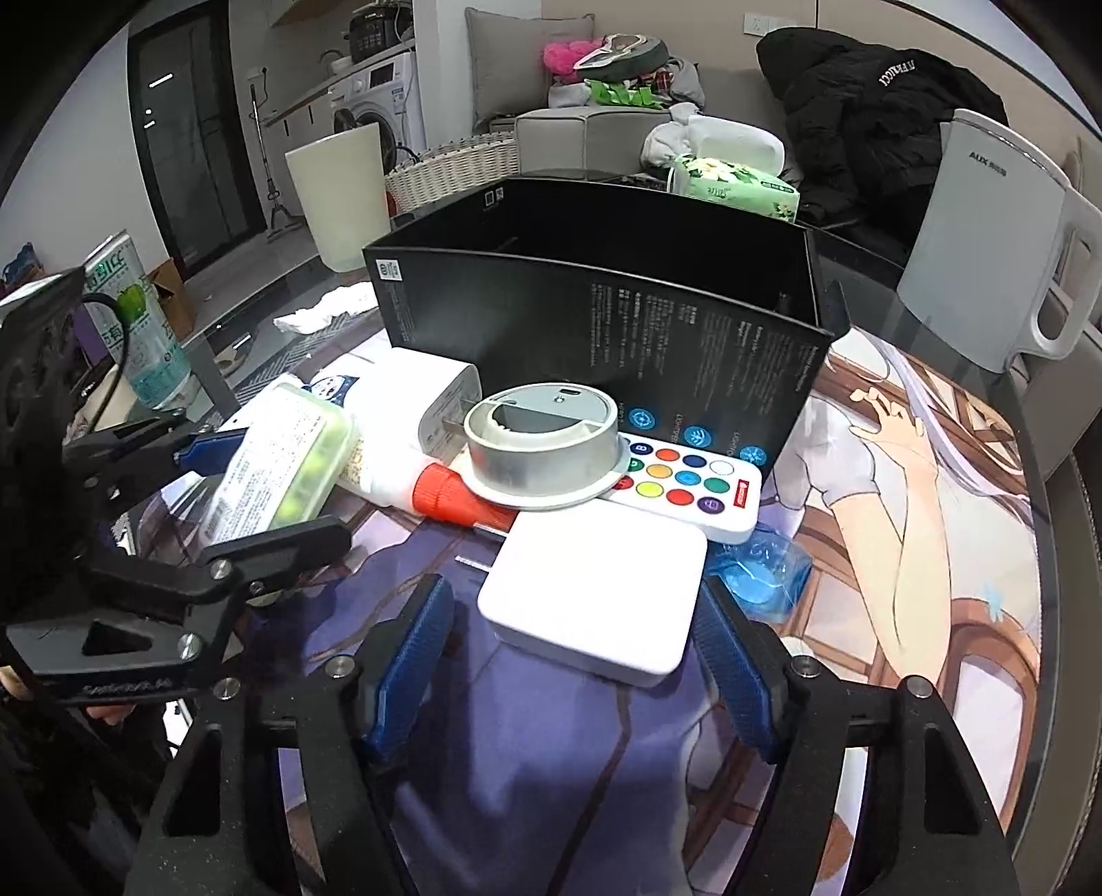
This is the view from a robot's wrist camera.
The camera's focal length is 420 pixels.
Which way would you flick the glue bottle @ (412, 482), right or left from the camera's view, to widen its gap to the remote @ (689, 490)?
Left.
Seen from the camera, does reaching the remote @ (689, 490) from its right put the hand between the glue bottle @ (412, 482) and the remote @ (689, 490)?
No.
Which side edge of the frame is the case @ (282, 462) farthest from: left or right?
Right.
